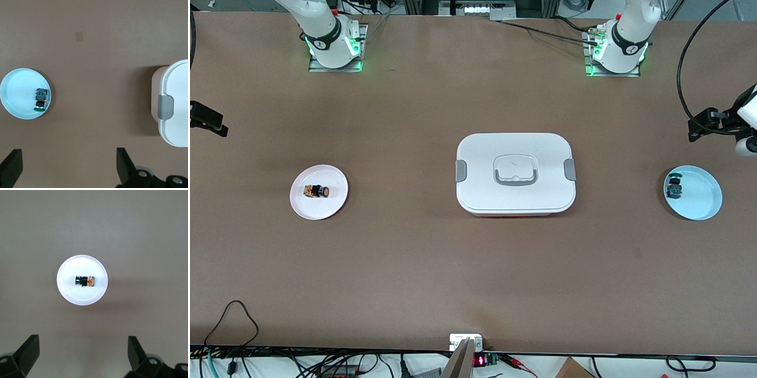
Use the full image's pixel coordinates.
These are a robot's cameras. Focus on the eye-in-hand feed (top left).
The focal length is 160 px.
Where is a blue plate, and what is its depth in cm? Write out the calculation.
Pixel: (15, 93)
Edge pixels: (6, 74), (44, 112)
Apparent span = sqrt((44 - 6)^2 + (112 - 74)^2) = 54 px
Real span: about 18.8 cm
Depth = focal length * real span / apparent span = 160 * 18.8 / 54 = 55.7 cm
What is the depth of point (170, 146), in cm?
59.3
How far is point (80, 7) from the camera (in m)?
0.518
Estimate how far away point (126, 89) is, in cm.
56.1
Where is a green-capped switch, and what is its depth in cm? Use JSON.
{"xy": [41, 100], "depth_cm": 55.1}
